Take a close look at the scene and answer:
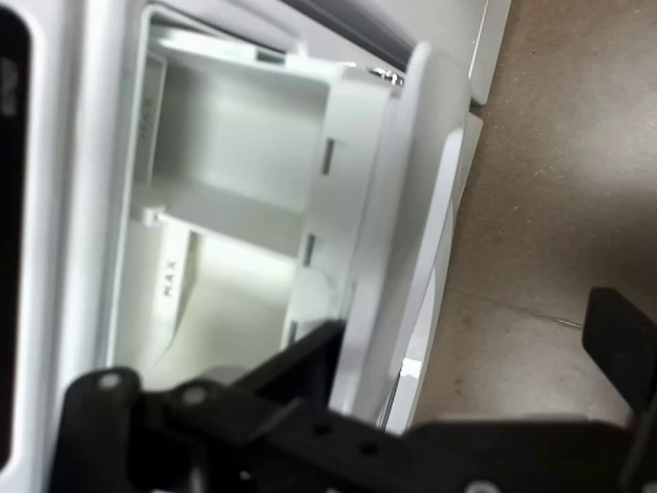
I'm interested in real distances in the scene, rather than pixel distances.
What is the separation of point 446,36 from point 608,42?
0.576 m

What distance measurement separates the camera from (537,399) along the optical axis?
1006mm

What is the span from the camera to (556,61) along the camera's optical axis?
89.1cm

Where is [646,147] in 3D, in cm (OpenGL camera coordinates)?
(56.0, 17.4, -85.8)

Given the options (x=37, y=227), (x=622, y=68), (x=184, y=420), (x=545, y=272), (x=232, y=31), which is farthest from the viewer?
(x=545, y=272)

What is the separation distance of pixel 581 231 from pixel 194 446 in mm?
971

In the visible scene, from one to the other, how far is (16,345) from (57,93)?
0.058m

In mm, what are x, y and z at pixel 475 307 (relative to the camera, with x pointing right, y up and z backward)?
(304, -127, -1025)

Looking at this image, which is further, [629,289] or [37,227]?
[629,289]

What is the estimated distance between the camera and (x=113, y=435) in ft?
0.290

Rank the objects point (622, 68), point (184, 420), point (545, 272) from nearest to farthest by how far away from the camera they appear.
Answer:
point (184, 420) < point (622, 68) < point (545, 272)

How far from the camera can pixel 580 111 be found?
88.9 centimetres

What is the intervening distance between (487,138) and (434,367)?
1.621 feet

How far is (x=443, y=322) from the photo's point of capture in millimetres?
1057

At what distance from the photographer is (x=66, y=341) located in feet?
0.440

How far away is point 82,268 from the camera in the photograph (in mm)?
131

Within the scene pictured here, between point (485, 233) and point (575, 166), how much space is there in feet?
0.672

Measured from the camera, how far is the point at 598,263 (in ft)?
3.015

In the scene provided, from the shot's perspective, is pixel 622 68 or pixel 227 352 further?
pixel 622 68

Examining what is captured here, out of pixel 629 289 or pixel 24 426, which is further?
pixel 629 289

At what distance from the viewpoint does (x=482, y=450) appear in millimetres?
83

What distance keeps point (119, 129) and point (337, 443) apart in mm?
93

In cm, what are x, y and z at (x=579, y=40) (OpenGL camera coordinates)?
(44.6, 36.7, -87.2)
